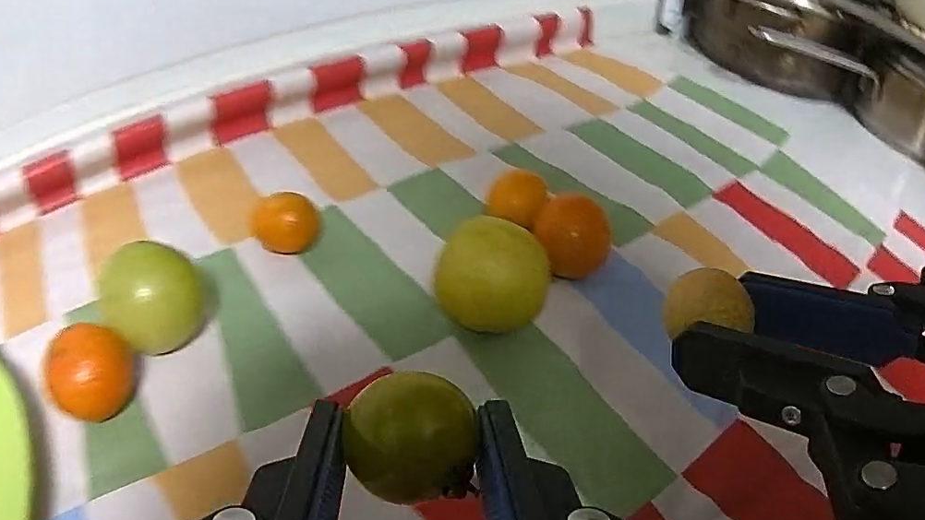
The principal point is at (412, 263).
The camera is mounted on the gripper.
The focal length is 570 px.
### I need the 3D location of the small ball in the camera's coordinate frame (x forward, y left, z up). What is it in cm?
(13.5, -7.9, -0.7)

